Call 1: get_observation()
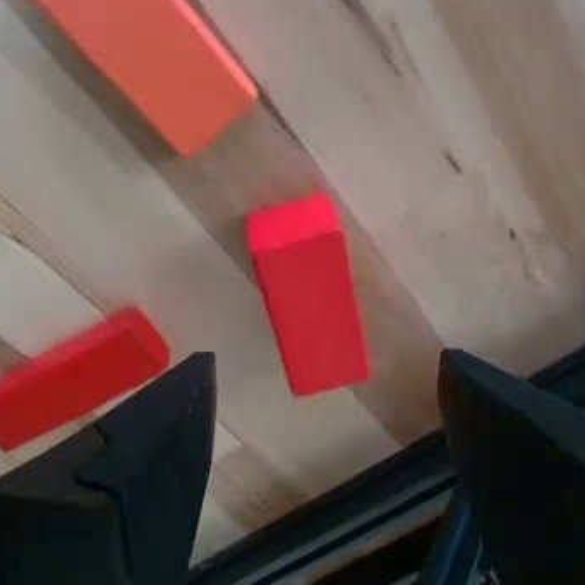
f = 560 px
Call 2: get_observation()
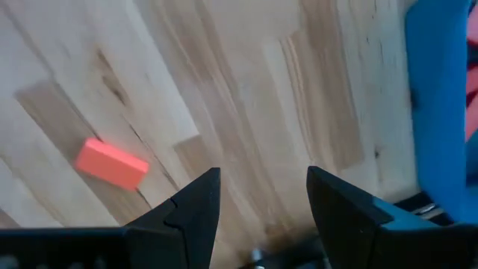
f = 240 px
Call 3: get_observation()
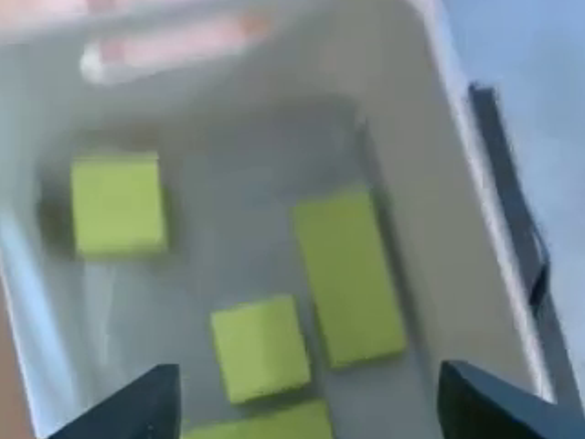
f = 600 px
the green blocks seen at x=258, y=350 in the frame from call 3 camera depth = 20.6 cm
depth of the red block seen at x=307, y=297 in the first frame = 17.8 cm
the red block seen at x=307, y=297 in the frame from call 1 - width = 2.8 cm
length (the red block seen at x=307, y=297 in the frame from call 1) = 6.7 cm
